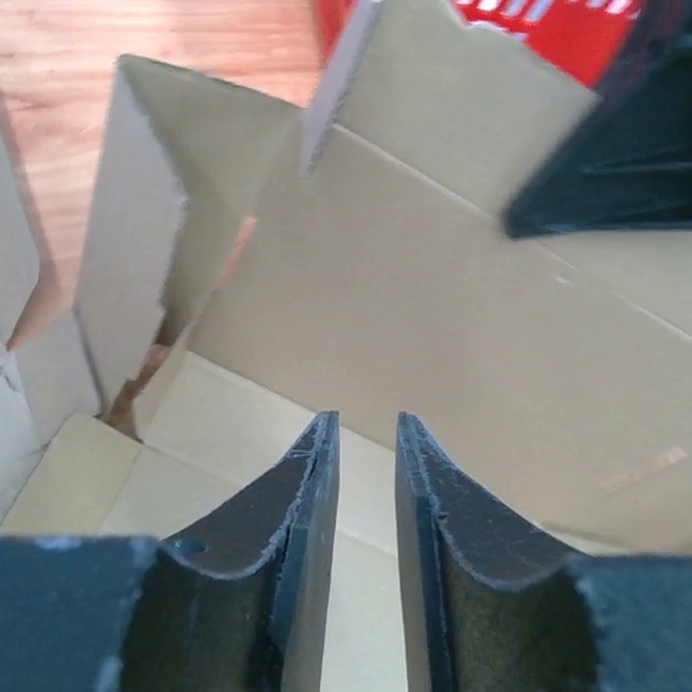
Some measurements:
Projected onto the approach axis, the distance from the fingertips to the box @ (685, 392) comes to 91mm.
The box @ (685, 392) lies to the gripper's right.
